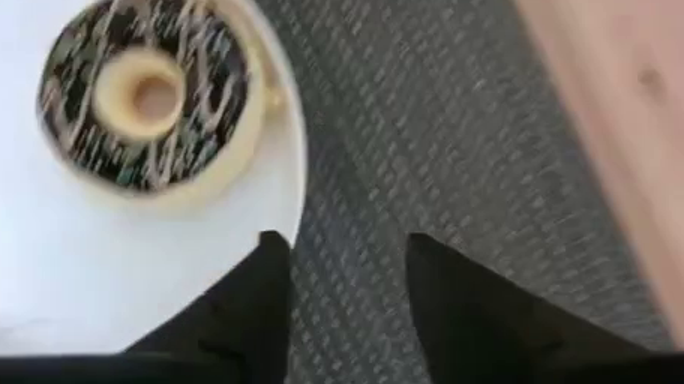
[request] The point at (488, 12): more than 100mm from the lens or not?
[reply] yes
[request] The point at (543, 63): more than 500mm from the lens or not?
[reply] no
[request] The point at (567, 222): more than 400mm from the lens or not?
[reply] no
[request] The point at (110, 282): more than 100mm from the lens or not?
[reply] yes
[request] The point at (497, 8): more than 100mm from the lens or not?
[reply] yes
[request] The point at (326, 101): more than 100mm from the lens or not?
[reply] yes
